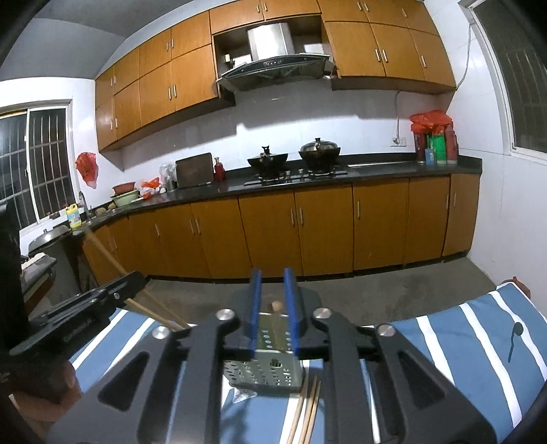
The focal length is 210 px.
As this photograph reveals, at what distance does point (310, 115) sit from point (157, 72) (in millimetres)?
1508

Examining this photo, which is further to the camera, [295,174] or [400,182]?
[295,174]

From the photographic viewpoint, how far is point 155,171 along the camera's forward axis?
210.6 cm

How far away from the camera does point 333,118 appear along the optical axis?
1.66 m

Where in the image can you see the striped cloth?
(462, 338)

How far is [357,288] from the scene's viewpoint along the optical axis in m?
1.37

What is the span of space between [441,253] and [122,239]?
9.199ft

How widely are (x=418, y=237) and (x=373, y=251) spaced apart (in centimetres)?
39.5

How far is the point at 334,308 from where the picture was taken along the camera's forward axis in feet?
4.07

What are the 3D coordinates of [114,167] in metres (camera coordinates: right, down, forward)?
(-1.988, -0.700, 2.031)

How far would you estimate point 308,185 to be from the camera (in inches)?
52.24

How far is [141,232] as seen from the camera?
1699 mm

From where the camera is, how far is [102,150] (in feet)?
5.70

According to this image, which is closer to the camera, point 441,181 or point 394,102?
point 441,181

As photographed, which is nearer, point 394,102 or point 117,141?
point 394,102

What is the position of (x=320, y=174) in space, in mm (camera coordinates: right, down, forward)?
(341, -348, 1450)

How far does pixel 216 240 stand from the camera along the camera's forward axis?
1.58 metres

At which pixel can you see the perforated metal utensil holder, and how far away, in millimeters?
(263,371), 243 millimeters

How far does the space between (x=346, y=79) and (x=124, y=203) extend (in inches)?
98.33
